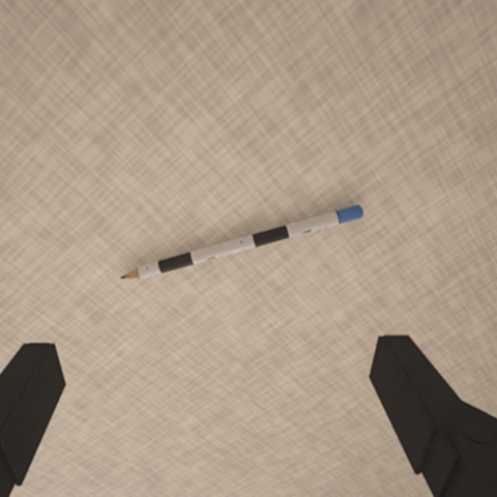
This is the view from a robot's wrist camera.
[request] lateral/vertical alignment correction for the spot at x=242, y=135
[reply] 0.013 meters right and 0.046 meters up.
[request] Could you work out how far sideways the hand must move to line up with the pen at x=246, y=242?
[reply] 0.016 meters right.
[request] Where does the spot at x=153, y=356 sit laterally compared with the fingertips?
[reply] 0.040 meters left.
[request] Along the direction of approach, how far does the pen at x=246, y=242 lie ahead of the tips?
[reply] 0.091 meters.
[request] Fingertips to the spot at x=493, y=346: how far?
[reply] 0.226 meters.
